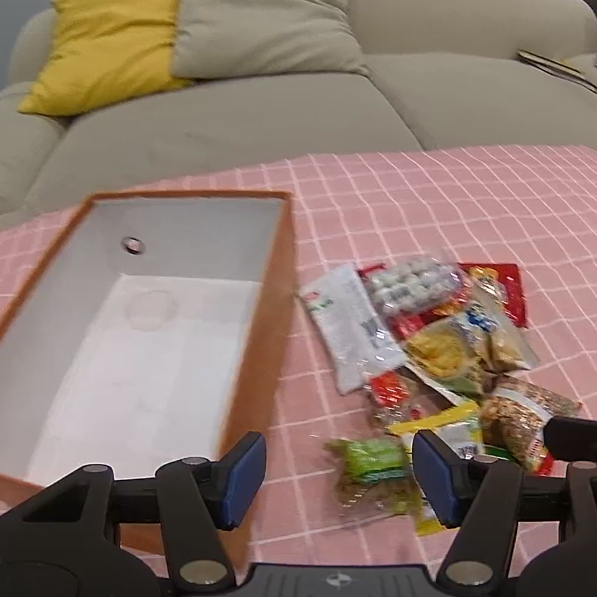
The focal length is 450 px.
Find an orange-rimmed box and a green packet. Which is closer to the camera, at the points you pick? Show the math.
Orange-rimmed box: pixel (138, 350), depth ≈ 41.0 cm
Green packet: pixel (377, 460), depth ≈ 30.6 cm
Depths: 30.6 < 41.0
Closer to the camera: green packet
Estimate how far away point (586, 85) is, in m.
1.050
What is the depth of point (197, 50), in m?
0.802
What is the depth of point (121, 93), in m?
0.815
